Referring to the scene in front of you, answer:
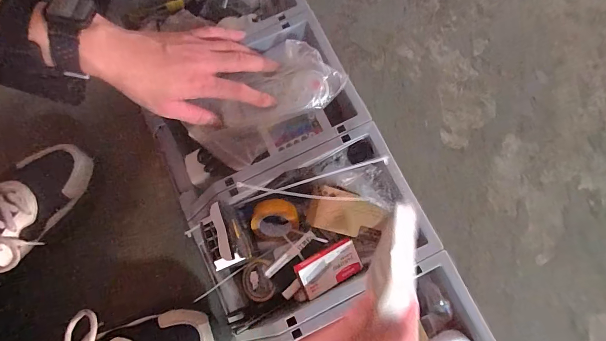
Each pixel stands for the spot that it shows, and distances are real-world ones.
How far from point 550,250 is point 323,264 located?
1.089ft

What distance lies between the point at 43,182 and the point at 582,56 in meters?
0.80

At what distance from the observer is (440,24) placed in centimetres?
53.3

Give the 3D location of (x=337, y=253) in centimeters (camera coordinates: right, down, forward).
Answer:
(3.7, 9.0, 35.7)

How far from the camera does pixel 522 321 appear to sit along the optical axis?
44.7 cm

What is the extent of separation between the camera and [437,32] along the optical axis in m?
0.53

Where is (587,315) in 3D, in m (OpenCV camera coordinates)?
(0.378, 0.193, 0.441)

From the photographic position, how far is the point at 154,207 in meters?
0.47

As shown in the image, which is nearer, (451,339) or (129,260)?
(451,339)

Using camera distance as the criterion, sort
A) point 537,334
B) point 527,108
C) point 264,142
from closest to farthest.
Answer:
1. point 264,142
2. point 537,334
3. point 527,108

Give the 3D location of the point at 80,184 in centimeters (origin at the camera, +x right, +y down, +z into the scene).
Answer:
(-29.2, 1.8, 43.6)

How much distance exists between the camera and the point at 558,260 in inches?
17.72

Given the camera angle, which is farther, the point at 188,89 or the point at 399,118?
the point at 399,118

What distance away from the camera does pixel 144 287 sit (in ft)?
1.47

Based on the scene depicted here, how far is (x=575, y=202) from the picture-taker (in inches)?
18.53

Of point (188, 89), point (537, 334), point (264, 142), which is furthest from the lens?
point (537, 334)

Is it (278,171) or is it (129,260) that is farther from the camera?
(129,260)

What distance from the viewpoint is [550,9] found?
1.773ft

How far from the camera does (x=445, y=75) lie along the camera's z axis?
0.51 m

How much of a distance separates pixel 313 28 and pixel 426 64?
0.21 metres

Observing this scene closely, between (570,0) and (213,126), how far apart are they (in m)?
0.61

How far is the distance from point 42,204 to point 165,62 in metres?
0.26

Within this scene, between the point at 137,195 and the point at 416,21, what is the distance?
50.0 cm
